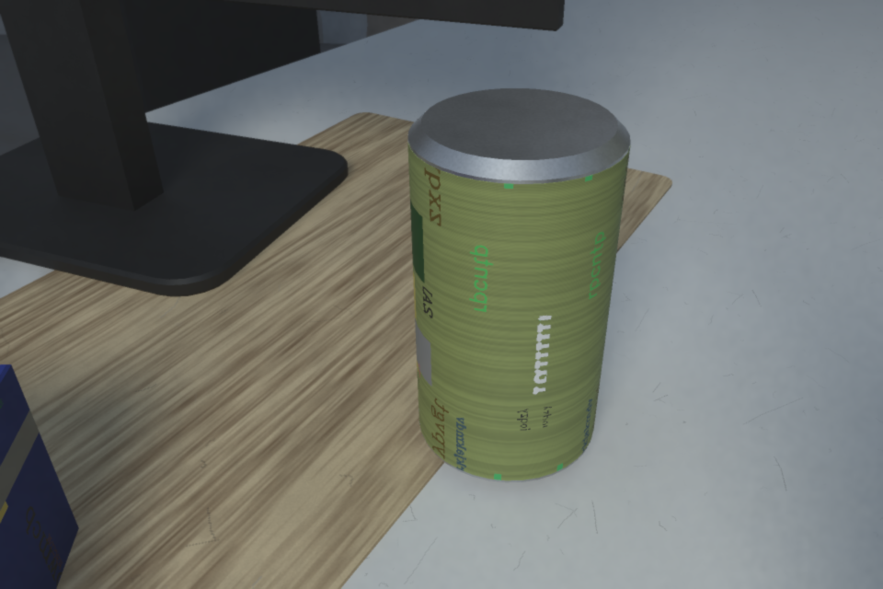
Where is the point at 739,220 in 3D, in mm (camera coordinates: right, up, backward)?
(168, 42, -433)

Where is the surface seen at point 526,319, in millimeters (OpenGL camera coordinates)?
(25, -7, -228)

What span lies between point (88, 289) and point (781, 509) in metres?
0.322

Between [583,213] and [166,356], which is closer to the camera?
[583,213]

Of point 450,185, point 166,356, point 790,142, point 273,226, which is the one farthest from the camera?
point 790,142

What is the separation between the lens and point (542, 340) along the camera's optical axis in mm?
233

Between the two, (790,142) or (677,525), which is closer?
(677,525)

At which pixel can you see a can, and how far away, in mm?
(513,275), 219 mm

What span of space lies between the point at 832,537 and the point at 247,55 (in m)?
1.530

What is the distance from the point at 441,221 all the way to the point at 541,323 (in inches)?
1.69

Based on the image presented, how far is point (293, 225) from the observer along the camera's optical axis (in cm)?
43.2

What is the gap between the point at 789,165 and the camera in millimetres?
494

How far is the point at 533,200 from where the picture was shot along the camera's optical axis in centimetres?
20.6

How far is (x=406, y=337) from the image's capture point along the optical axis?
1.127 feet

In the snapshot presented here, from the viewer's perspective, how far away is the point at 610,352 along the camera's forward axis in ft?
1.100

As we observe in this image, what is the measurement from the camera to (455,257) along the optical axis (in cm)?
22.3

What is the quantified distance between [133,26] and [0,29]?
2456 millimetres

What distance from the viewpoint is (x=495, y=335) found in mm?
232
